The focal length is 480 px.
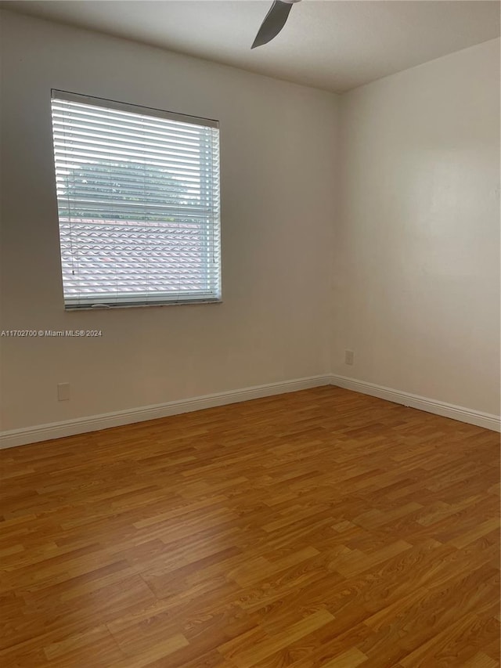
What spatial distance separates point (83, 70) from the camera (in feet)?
10.4

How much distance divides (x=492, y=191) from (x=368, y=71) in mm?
1442

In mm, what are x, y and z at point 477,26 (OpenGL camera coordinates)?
(1443, 1952, -3049)

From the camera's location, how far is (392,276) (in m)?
4.13

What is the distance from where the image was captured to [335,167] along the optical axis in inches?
179

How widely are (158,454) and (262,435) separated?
75 centimetres

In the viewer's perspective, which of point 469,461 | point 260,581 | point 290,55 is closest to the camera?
point 260,581

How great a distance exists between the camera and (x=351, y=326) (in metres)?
4.55

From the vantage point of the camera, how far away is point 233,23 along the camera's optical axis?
9.82 feet

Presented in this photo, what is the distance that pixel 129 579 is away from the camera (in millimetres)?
1864

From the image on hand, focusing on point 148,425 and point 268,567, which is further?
point 148,425

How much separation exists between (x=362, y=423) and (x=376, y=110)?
2.65 metres

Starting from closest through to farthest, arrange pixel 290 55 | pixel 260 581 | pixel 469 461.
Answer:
pixel 260 581 < pixel 469 461 < pixel 290 55

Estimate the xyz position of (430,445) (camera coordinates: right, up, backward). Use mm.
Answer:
(1196, -745, -3197)

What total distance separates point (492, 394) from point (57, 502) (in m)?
2.95

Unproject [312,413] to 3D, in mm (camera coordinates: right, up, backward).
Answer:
(506, -643, -3904)

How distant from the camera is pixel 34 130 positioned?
3.04m

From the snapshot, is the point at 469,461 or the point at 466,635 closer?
the point at 466,635

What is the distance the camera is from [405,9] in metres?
2.83

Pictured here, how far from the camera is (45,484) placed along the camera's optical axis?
265 centimetres

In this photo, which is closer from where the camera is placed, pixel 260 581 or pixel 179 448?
pixel 260 581

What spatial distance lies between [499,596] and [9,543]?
6.56ft

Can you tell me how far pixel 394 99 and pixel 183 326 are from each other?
2.55 metres
